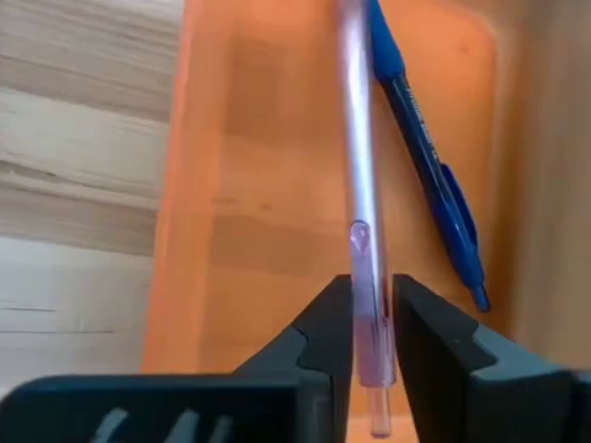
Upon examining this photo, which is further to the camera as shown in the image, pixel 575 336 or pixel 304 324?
pixel 575 336

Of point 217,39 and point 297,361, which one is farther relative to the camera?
point 217,39

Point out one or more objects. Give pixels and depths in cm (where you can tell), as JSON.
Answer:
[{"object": "orange bin", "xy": [227, 185], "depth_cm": 13.9}, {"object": "pale purple pen", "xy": [361, 198]}, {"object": "blue pen", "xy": [427, 160], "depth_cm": 14.3}]

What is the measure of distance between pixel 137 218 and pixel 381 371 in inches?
3.49

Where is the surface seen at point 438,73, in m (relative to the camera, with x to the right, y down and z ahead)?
(0.058, -0.060, 0.154)

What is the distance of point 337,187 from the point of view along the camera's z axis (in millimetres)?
145

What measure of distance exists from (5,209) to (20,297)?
26 millimetres

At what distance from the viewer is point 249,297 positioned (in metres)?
0.14

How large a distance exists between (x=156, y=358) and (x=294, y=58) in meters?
0.11

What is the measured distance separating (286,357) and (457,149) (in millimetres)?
125

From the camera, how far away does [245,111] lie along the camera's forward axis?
0.14 m

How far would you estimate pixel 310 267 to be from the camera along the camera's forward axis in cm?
14.3

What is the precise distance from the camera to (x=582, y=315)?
4.83 inches

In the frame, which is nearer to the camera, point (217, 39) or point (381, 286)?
point (381, 286)

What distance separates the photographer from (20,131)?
0.13m

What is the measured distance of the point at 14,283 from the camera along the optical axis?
0.13 metres

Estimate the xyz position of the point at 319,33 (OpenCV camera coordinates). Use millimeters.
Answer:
(9, -69, 145)

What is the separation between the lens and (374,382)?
0.10 meters
